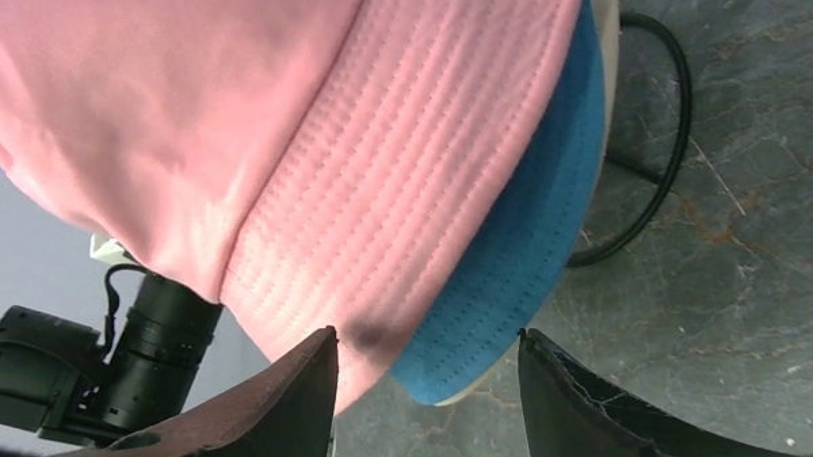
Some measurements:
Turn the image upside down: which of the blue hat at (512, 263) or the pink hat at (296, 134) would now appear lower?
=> the pink hat
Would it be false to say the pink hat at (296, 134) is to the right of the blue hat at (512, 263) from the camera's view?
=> yes
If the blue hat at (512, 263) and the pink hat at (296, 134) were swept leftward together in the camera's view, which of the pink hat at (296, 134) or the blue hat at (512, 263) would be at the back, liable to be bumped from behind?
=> the blue hat
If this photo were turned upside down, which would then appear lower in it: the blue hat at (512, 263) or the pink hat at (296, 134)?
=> the pink hat
